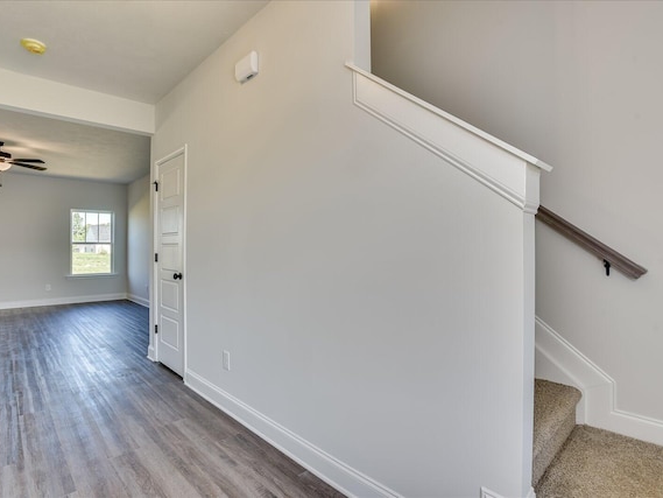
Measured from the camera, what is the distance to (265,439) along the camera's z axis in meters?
2.20

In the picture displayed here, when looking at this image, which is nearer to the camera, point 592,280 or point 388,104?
point 388,104

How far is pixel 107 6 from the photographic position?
2.14 metres

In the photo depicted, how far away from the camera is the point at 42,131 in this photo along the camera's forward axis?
4.30 m

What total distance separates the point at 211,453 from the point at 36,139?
4986 mm

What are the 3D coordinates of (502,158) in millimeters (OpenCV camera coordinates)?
(590, -314, 1221)

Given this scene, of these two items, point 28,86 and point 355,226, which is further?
point 28,86

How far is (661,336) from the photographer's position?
5.67ft

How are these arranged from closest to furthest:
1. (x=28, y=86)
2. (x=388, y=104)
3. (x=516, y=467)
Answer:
(x=516, y=467), (x=388, y=104), (x=28, y=86)

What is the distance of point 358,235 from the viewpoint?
5.46 feet

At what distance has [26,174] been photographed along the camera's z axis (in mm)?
6783

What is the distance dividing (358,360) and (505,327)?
2.30ft

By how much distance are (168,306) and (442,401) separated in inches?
116

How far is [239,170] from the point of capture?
2.43 meters

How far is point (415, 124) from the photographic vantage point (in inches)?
56.9

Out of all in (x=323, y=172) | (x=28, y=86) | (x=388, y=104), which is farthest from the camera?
(x=28, y=86)

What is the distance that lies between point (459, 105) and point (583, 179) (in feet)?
2.80

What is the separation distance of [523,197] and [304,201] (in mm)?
1100

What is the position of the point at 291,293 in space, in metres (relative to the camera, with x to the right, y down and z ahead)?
(-0.23, 0.26, 2.00)

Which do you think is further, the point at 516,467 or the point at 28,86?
the point at 28,86

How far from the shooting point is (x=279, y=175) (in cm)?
210

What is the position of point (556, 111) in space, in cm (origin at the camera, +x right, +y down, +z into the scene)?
(127, -78, 201)

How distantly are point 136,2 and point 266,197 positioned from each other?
143cm
